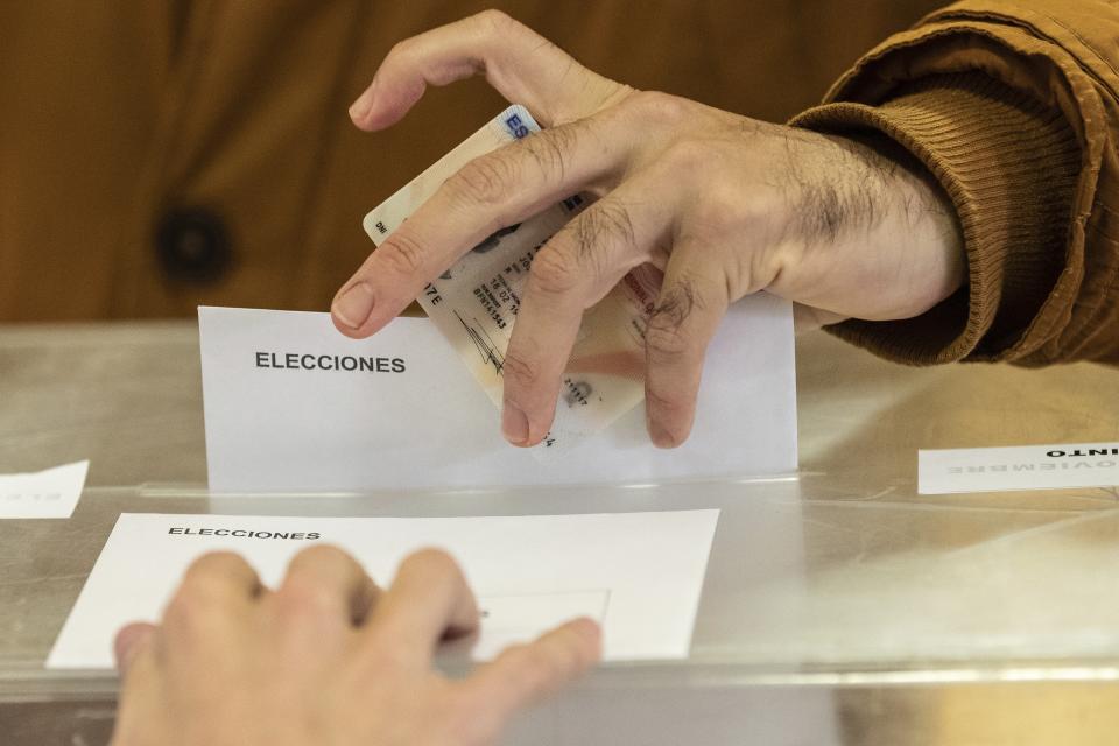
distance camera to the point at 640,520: 502mm
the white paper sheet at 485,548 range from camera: 494mm
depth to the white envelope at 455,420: 532mm
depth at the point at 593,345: 525mm
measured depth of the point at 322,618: 417mm
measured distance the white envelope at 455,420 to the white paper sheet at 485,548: 51mm
